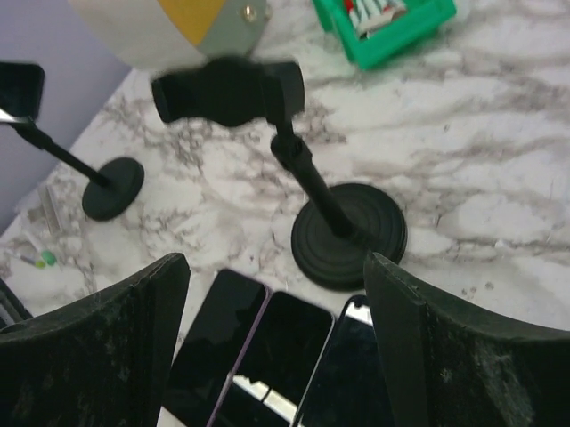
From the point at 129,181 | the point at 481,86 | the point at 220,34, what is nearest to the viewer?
the point at 481,86

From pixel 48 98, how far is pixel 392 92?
64.6 centimetres

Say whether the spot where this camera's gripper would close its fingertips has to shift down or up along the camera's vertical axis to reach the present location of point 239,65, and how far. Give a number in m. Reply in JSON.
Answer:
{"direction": "up", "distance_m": 0.088}

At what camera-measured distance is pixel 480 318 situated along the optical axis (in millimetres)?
77

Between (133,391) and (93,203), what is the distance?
49.8cm

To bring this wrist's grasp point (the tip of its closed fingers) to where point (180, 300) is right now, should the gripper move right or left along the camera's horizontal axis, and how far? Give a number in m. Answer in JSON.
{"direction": "left", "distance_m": 0.037}

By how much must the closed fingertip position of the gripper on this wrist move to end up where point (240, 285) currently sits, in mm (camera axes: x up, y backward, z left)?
(-51, -208, 42)

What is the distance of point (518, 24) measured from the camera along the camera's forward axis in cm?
37.7

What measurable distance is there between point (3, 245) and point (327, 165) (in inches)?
23.40

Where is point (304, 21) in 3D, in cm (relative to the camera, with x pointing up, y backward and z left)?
(30.7, -54.6, -2.6)

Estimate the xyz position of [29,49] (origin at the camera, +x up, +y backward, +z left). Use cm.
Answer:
(30.2, -62.5, 46.7)

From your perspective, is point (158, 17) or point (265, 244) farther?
point (158, 17)

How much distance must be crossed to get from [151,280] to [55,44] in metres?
0.76

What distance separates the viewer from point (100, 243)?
49.8 cm

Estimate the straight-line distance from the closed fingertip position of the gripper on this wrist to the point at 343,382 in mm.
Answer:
176

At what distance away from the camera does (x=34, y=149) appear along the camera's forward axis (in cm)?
67.3

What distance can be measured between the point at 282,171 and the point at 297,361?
215 mm

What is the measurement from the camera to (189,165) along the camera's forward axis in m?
0.49

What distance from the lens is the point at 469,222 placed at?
301 millimetres

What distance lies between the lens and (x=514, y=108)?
333 millimetres

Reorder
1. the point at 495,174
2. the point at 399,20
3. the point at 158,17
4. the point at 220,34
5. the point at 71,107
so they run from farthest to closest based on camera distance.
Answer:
the point at 71,107 → the point at 220,34 → the point at 158,17 → the point at 399,20 → the point at 495,174

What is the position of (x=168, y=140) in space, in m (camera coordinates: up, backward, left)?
(0.119, -0.546, 0.187)

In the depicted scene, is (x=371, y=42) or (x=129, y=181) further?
(x=129, y=181)

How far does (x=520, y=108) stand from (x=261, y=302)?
311 mm

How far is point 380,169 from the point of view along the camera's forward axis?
36.3 centimetres

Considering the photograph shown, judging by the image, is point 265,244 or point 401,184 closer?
point 401,184

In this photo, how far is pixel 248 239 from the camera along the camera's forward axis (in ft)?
1.28
